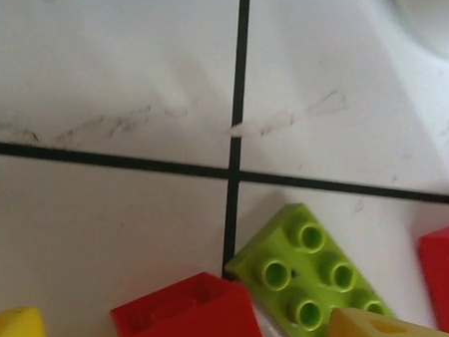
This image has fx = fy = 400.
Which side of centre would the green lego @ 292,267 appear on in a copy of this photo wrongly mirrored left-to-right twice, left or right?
Right
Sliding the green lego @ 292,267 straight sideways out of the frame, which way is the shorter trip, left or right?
Right
